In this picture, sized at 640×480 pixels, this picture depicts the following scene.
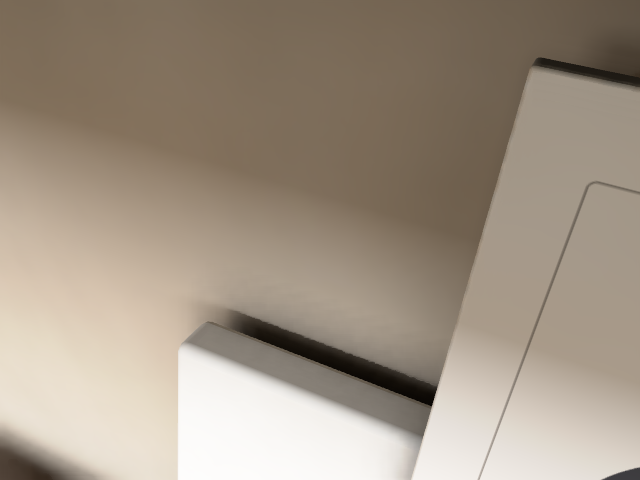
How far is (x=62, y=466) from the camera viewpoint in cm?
66.4

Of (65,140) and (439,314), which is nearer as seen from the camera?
(439,314)

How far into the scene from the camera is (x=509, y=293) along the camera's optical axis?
27.1 cm

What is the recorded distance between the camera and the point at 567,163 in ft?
0.778

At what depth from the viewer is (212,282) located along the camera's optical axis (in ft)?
1.503

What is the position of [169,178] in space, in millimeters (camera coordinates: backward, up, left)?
(-432, 43, 106)

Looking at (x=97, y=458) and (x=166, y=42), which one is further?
(x=97, y=458)

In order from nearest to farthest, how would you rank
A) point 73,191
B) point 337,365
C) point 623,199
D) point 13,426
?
point 623,199 < point 337,365 < point 73,191 < point 13,426

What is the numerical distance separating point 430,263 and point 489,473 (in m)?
0.123

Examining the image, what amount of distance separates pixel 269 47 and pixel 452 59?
10.7 centimetres

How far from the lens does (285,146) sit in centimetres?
38.3

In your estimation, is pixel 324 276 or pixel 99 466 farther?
pixel 99 466

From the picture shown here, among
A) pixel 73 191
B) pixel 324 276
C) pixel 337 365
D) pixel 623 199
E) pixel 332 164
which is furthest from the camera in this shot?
pixel 73 191

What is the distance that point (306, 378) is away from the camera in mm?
401

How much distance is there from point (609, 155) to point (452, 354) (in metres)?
0.118

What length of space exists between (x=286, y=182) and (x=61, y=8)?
19.0 centimetres

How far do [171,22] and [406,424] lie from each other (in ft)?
0.938

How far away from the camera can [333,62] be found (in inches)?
13.68

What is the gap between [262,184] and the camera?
1.320 ft

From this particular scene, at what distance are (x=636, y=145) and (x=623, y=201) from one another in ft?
0.073

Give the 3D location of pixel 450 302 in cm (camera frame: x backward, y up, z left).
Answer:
(-38.4, -3.9, -8.1)

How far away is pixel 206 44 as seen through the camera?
1.230 ft

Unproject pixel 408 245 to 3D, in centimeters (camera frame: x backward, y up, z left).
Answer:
(-37.8, -0.3, -5.4)
